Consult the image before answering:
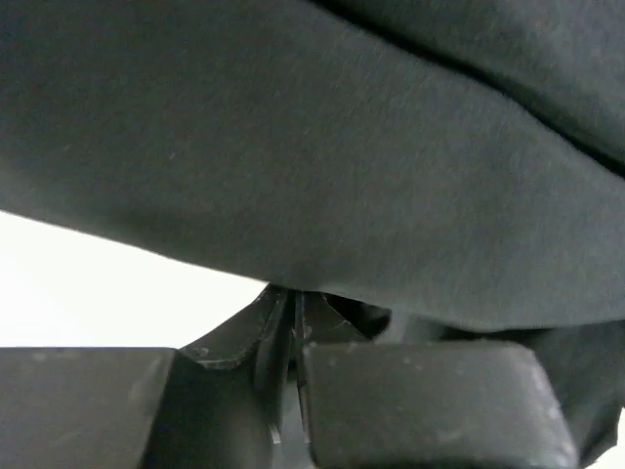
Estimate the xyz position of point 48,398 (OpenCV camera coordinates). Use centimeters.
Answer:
(-2.1, 1.3, 3.0)

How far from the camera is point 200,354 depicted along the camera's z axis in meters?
0.07

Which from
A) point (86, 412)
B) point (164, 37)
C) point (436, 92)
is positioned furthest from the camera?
point (436, 92)

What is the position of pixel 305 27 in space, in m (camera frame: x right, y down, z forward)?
(-0.003, -0.060, 0.108)

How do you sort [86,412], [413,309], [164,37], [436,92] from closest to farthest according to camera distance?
[86,412], [164,37], [436,92], [413,309]

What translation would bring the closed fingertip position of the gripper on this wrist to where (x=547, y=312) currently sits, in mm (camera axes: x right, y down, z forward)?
(102, 14, 8)

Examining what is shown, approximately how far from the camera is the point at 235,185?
0.381 ft

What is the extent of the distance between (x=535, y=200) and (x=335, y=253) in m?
0.08

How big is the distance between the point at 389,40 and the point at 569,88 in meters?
0.06

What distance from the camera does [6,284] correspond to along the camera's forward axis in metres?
0.12

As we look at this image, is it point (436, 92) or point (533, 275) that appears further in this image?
point (533, 275)

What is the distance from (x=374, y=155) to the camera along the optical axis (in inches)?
4.81

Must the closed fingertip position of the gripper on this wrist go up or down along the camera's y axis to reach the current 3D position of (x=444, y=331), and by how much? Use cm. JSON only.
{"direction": "down", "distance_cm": 2.5}

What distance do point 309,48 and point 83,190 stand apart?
7.7cm

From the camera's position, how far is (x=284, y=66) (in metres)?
0.11

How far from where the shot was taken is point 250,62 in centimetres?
10.8

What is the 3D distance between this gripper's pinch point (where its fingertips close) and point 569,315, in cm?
11.5

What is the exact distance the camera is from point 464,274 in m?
0.14

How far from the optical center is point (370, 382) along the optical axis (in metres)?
0.03

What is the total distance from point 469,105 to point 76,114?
11.8 centimetres

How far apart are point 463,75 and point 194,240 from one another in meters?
0.10

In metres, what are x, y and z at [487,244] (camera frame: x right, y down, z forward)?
(0.063, 0.002, 0.140)

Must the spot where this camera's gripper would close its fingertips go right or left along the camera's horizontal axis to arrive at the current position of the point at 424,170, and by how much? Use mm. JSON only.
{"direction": "right", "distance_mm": 42}

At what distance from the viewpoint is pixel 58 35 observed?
3.76 inches

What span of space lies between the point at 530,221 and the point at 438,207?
0.04 metres

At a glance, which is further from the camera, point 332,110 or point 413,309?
point 413,309

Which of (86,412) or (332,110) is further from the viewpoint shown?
(332,110)
